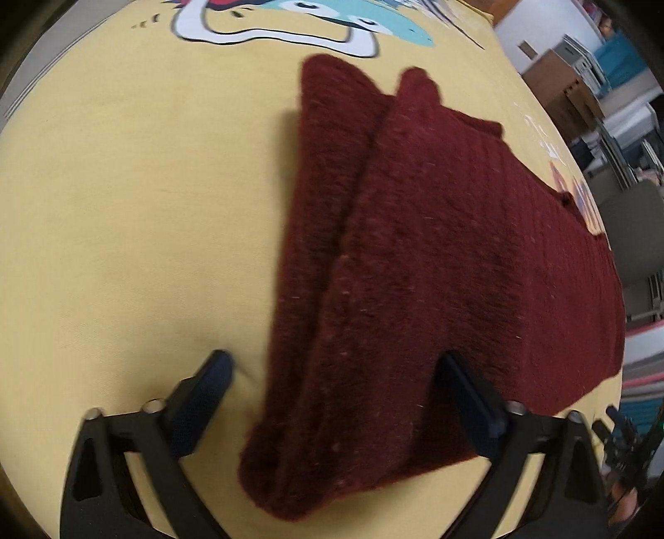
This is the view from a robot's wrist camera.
**Depth of the dark red knitted garment at [436, 257] from the viewer? No need to be exact. Use a full sentence.**
The z-distance from the camera to the dark red knitted garment at [436, 257] is 108 millimetres.

**Give the depth of the yellow printed cloth at [145, 207] relative to the camera. No need to be exact. Use a full sentence.**
The distance from the camera to the yellow printed cloth at [145, 207] comes out to 88 millimetres.

**I'm trying to tell which is farther from the camera, point [461, 98] or point [348, 287]. Use a full sentence.**
Given point [461, 98] and point [348, 287], the farther one from the lens is point [461, 98].

**Is point [152, 157] in excess of 230 millimetres from the lens? True or false?**
False

**So is point [484, 337] further from the camera than 200 millimetres, would you say? True or false?**
False

